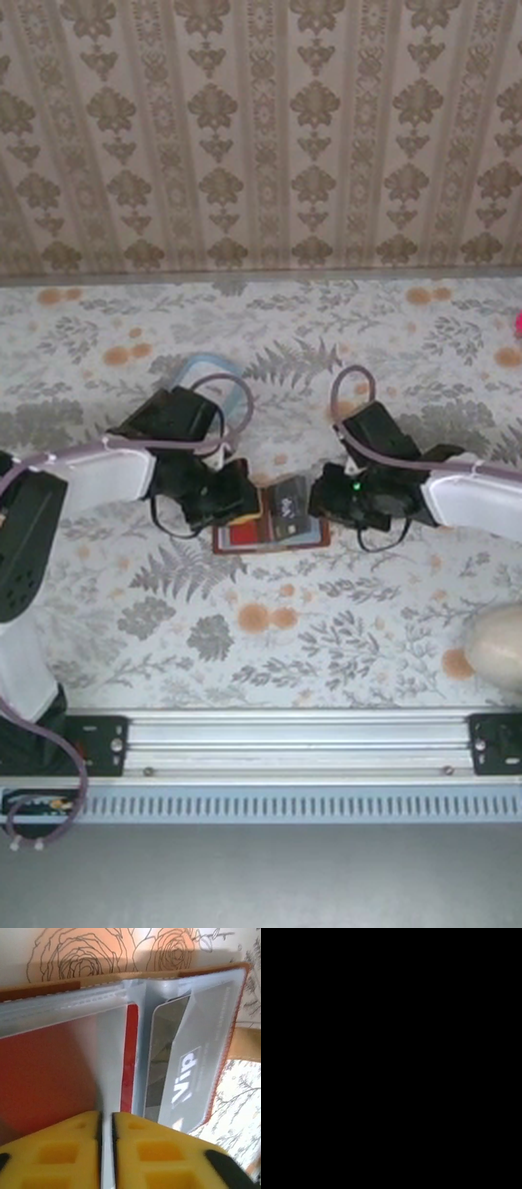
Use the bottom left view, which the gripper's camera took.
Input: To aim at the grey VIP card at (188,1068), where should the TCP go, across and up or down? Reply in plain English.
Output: Approximately 1.4 inches to the right and 0.1 inches up.
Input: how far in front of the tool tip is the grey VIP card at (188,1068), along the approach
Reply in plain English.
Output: 1.2 inches forward.
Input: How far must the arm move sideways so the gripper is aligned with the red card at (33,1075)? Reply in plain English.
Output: Probably 0.8 inches to the left.
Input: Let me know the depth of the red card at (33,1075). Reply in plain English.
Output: The depth is 2.8 inches.
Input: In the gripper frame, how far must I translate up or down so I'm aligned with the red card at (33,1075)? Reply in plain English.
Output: You need 1.2 inches up.
